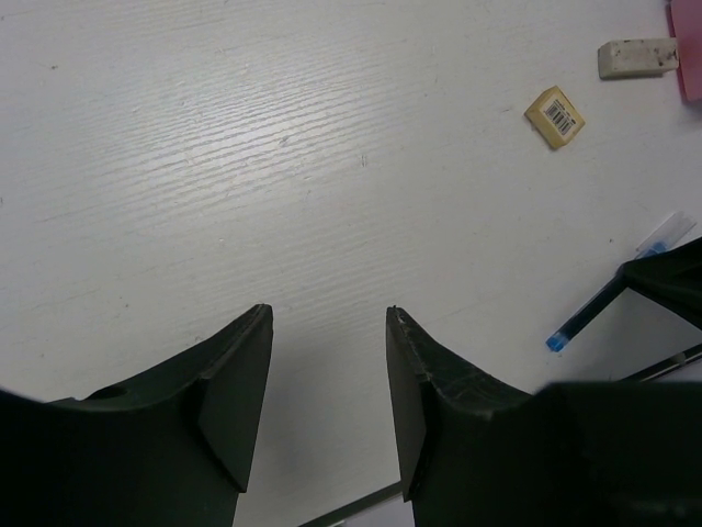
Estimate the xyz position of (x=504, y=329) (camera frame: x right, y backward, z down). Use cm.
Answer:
(10.9, -28.9, 4.2)

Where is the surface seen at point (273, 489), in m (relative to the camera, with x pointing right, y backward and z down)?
(-0.042, -0.262, 0.136)

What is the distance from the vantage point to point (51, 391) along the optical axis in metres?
0.232

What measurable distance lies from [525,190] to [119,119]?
0.251 m

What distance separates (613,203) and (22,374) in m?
0.385

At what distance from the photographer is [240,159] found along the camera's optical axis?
0.805 ft

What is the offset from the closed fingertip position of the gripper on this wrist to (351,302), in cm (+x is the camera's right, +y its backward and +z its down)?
(1.1, -11.6, 0.5)

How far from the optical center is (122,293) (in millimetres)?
236

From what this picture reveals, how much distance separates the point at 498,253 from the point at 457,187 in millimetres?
52

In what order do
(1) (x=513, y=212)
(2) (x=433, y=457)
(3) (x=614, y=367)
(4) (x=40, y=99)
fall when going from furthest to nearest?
(3) (x=614, y=367) → (1) (x=513, y=212) → (4) (x=40, y=99) → (2) (x=433, y=457)

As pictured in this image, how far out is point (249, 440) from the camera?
117 millimetres

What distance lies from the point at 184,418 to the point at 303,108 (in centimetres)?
21.5

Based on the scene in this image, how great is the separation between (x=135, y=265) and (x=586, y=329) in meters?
0.299

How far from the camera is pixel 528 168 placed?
11.23 inches

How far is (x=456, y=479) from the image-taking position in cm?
6.2

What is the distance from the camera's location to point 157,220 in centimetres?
23.8

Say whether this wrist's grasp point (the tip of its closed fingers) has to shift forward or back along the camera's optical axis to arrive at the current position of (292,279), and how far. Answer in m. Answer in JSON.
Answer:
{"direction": "forward", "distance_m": 0.107}

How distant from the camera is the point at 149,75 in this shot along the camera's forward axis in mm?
232

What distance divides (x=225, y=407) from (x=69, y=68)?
221 mm

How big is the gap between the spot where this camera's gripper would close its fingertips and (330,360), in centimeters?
12.2

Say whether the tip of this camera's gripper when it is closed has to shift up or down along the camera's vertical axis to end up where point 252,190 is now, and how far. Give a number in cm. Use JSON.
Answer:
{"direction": "up", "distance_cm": 6.1}

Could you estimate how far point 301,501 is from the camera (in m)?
0.267

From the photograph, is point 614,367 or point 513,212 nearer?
point 513,212

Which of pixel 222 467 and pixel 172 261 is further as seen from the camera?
pixel 172 261

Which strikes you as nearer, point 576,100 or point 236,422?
point 236,422

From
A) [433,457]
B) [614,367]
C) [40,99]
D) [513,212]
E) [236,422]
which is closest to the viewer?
[433,457]

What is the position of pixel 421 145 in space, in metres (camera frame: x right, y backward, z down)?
(0.049, -0.268, -0.076)
